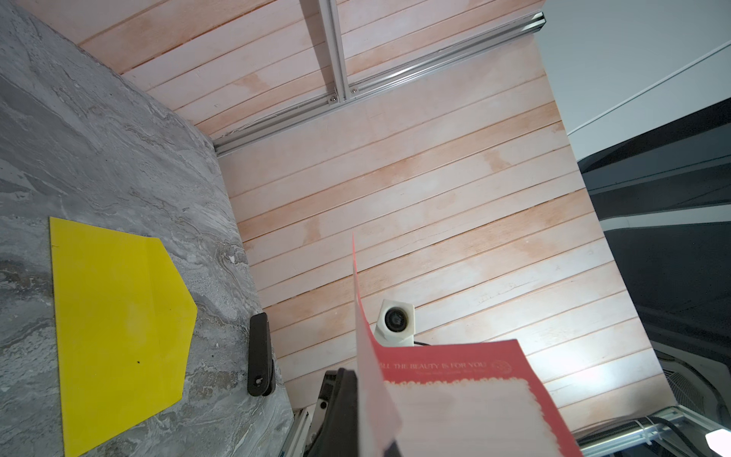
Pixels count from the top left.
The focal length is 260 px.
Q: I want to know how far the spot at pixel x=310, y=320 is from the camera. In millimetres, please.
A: I'd say 727 mm.
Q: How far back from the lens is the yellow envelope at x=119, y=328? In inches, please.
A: Looks like 11.8 in.
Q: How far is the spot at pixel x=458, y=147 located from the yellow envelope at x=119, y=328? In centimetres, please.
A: About 79.1 cm.
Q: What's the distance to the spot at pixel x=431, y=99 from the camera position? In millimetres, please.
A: Its depth is about 736 mm.
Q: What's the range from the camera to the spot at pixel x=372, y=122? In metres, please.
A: 0.740 m, roughly.
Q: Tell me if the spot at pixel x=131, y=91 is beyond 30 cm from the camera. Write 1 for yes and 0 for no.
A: 1
